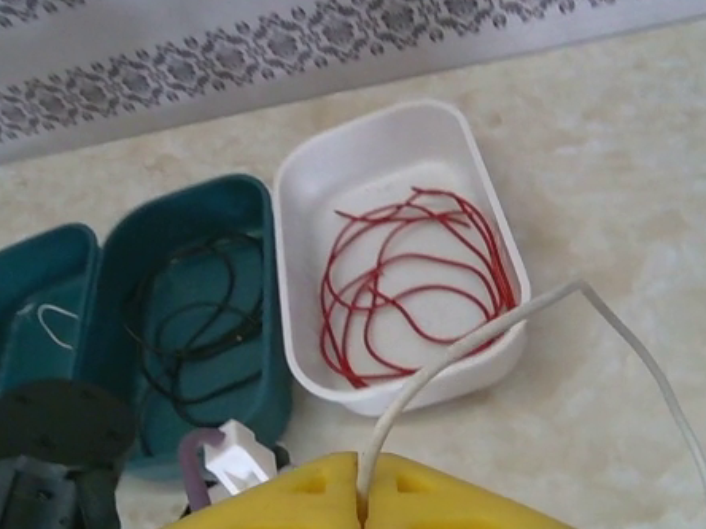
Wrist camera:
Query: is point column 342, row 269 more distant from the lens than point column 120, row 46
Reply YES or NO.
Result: NO.
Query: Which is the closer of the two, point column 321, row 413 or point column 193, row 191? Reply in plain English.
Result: Point column 321, row 413 is the nearer one.
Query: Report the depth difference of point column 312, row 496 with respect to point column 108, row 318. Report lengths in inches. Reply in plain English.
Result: Roughly -17.4 in.
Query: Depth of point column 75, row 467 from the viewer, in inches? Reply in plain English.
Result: About 9.4 in from the camera.
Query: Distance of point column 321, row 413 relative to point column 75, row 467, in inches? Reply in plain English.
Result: 9.2 in or so.
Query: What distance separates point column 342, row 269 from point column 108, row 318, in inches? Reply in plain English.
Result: My estimate is 7.8 in.
